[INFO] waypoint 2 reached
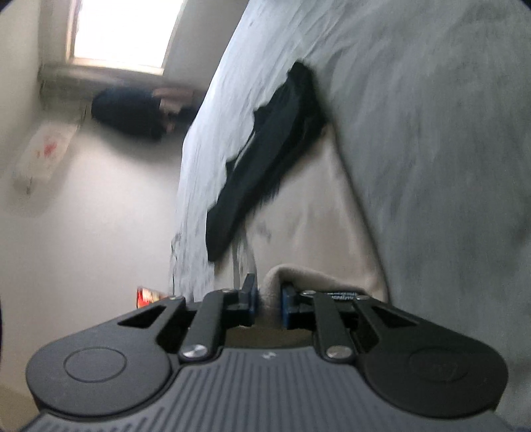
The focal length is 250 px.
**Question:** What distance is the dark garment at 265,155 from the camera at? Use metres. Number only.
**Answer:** 0.357

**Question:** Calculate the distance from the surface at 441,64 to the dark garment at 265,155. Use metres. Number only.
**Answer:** 0.271

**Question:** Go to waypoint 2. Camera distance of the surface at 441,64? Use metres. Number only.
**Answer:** 0.121

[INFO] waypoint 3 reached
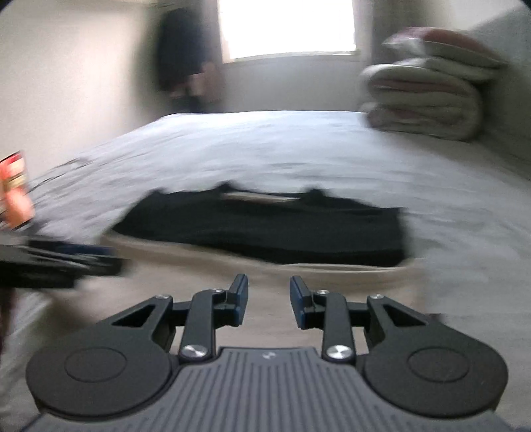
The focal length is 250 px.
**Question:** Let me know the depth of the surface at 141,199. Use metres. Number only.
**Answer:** 0.364

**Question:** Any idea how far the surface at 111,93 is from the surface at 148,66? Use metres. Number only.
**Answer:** 0.582

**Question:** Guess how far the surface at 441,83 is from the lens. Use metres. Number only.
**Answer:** 0.646

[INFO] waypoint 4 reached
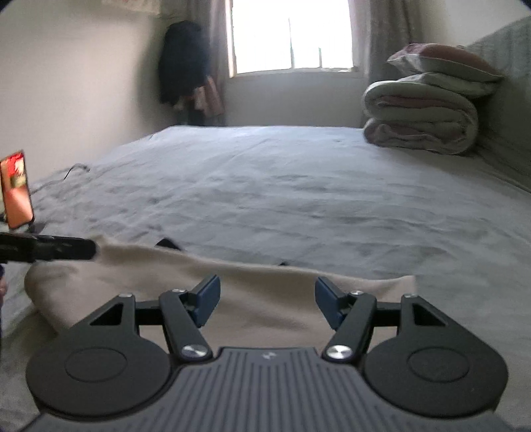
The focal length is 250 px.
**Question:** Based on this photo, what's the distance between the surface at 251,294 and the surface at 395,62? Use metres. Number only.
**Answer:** 1.449

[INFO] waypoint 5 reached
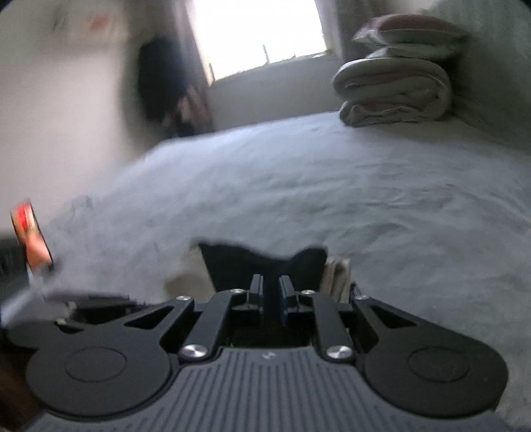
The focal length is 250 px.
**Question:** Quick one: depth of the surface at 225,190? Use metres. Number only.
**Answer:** 0.590

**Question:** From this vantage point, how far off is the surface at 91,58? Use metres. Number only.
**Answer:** 1.502

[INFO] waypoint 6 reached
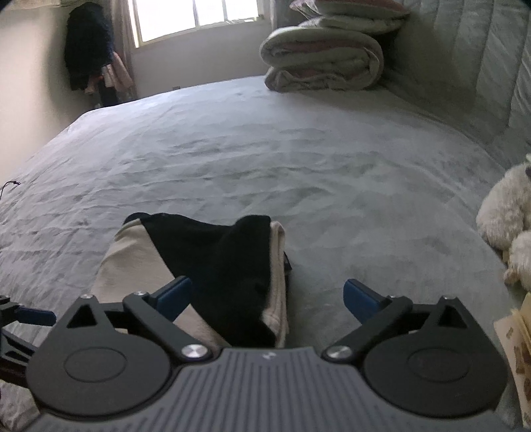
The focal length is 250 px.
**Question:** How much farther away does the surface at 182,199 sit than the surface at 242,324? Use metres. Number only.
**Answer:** 0.230

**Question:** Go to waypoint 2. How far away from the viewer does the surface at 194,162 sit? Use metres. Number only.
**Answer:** 1.248

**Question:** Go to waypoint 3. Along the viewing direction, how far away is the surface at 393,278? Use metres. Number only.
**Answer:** 0.187

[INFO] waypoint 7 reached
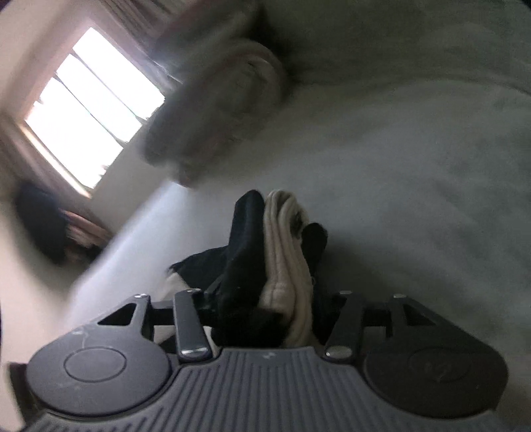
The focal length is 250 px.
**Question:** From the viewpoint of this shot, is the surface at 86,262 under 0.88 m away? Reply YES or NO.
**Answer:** NO

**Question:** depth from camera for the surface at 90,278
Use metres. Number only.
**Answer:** 1.345

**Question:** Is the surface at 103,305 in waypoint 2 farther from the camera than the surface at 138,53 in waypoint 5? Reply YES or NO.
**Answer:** NO

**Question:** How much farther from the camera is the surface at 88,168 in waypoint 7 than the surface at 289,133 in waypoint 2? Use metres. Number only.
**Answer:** 1.808

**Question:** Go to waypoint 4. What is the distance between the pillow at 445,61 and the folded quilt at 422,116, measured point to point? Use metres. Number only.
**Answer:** 0.265

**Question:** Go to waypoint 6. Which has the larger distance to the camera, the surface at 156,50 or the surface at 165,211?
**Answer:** surface at 156,50

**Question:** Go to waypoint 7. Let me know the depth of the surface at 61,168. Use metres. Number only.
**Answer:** 1.931

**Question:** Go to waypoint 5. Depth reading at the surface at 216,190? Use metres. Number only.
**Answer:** 0.606

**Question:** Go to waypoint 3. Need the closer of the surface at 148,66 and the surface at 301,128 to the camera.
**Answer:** surface at 301,128

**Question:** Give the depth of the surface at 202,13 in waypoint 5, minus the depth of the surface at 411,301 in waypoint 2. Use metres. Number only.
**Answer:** 1.920

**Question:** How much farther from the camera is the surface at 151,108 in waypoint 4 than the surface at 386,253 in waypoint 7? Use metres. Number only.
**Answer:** 2.018

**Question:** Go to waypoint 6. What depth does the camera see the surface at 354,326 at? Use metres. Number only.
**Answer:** 0.191

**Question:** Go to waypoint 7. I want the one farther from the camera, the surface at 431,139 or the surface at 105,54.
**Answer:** surface at 105,54

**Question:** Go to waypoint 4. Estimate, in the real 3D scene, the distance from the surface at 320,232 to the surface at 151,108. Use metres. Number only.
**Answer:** 2.546

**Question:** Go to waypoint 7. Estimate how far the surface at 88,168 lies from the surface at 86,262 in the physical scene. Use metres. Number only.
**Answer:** 1.022

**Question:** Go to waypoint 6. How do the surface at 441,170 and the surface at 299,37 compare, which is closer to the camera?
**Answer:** surface at 441,170

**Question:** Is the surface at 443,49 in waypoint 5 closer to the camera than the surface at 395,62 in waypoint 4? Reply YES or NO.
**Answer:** YES

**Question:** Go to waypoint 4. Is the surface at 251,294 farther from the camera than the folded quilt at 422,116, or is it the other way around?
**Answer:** folded quilt at 422,116

